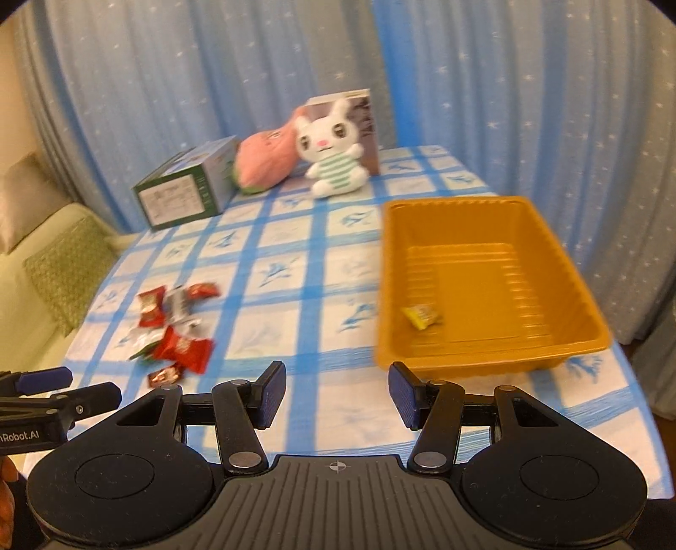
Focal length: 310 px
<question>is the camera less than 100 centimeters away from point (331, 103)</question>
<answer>yes</answer>
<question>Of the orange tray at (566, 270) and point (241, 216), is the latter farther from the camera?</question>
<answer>yes</answer>
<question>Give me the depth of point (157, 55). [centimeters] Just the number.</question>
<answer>69.3</answer>
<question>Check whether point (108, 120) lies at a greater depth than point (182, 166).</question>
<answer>yes</answer>
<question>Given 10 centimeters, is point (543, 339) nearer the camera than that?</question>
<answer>no</answer>
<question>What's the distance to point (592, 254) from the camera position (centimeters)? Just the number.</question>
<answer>86.8</answer>
